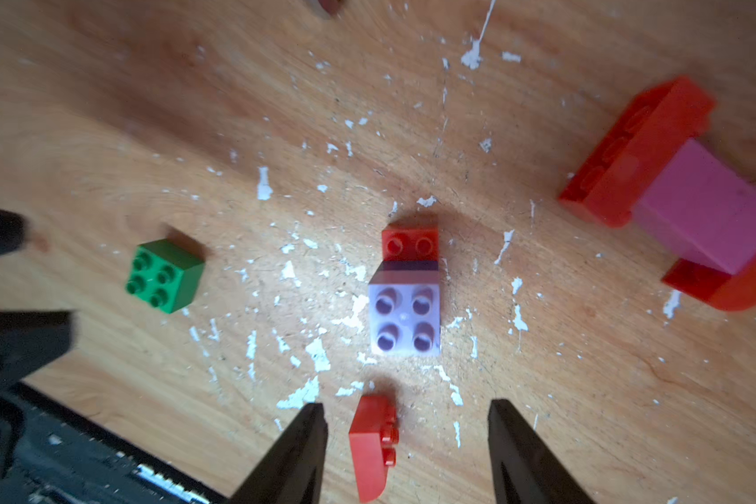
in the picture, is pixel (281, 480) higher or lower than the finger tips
Lower.
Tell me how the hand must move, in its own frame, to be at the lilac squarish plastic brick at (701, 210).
Right: 5.3 inches; up: 1.6 inches; forward: 2.7 inches.
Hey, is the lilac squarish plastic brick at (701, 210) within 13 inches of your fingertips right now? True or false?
True.
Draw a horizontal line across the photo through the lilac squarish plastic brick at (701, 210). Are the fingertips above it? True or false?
False.
